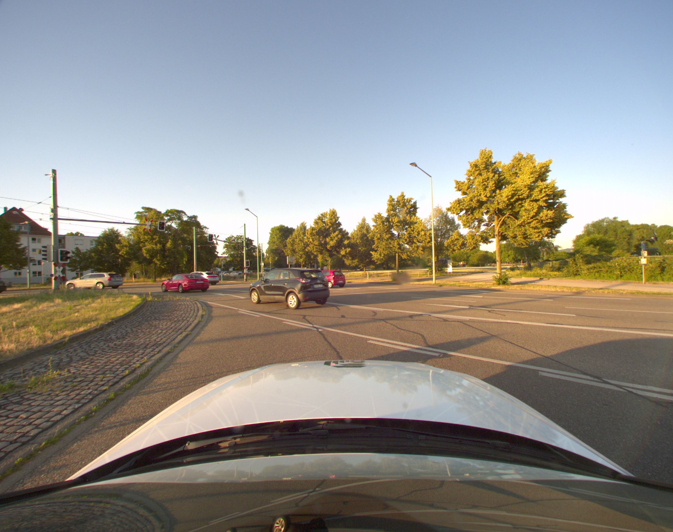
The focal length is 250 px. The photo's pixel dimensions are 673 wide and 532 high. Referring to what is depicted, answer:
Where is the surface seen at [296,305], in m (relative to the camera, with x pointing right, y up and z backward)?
(-1.67, -1.51, -9.44)

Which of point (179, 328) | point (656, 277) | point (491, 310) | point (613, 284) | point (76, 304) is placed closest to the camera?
point (179, 328)

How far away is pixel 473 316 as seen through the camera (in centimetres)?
789

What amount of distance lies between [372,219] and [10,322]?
23339 mm

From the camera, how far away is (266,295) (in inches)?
424

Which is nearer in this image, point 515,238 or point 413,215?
point 515,238

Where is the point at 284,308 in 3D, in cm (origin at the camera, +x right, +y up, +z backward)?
(-221, -169, -982)

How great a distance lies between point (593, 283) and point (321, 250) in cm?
2573

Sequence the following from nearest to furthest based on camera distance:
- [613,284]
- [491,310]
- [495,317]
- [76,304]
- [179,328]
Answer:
[179,328] → [495,317] → [491,310] → [76,304] → [613,284]

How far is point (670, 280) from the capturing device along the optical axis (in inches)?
670

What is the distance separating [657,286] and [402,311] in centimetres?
1830

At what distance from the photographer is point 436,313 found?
836 cm

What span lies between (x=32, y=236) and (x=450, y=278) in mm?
93199

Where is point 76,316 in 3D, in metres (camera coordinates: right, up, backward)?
(-7.89, -1.53, -7.52)

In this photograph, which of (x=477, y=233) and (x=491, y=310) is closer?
(x=491, y=310)

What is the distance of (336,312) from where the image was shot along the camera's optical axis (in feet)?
28.3

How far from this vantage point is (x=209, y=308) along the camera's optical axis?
10.1 metres

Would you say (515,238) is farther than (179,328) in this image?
Yes

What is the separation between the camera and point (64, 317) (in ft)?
24.7

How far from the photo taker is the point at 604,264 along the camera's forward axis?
883 inches

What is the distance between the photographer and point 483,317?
24.9ft

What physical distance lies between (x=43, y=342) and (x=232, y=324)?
3441 millimetres

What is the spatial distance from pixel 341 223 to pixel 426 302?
24829 millimetres
